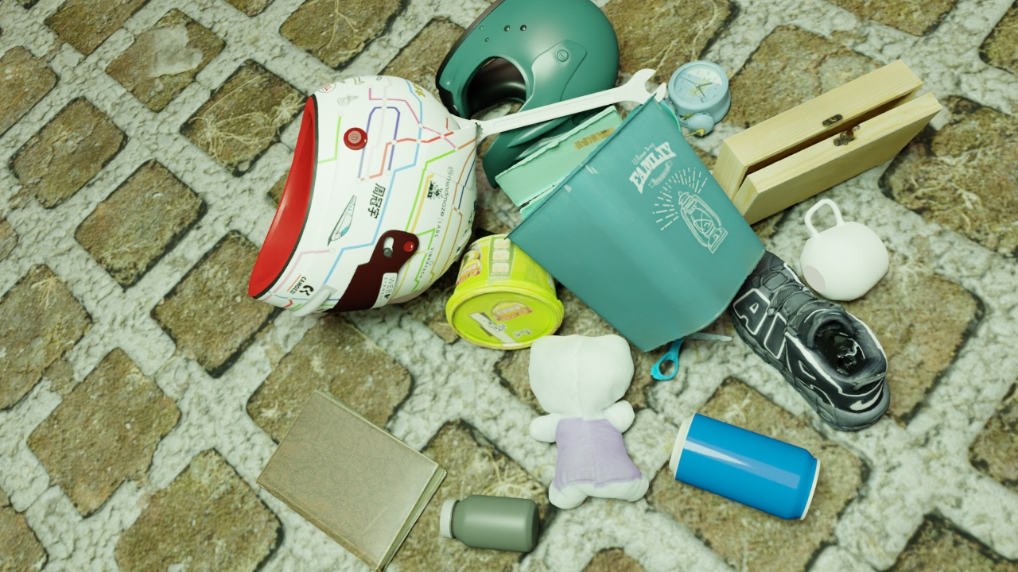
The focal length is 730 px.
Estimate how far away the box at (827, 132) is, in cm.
89.4
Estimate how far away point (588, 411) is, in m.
0.826
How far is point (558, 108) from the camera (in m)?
0.946
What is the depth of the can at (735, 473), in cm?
80.5
